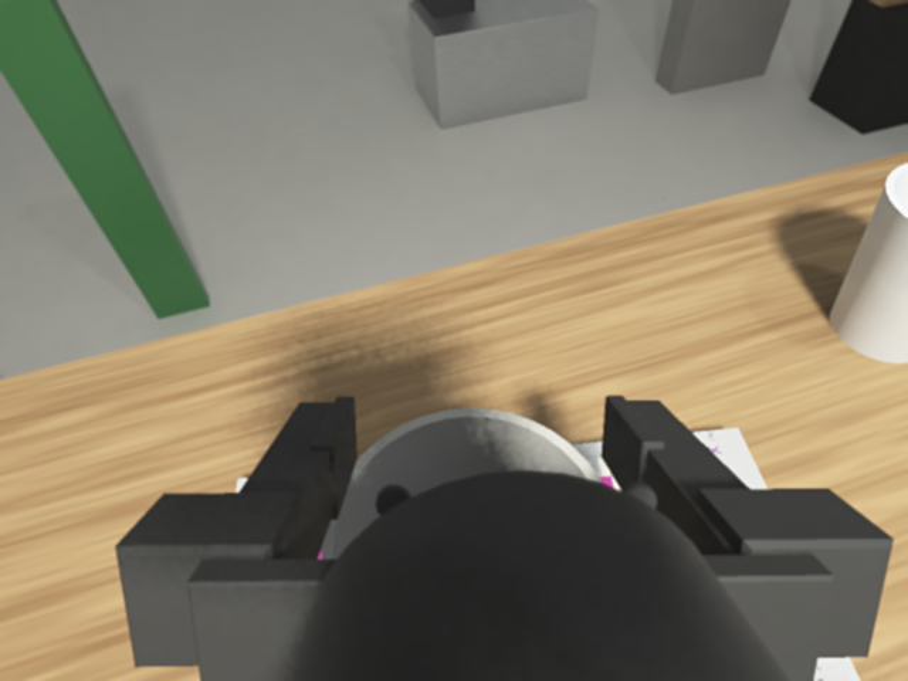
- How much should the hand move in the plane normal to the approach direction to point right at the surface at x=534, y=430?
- Slide 1.7 cm to the right and 0.5 cm down.
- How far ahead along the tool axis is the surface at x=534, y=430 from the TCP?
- Estimated 0.8 cm.
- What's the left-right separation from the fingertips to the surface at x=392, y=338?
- Maybe 3.8 cm to the left.
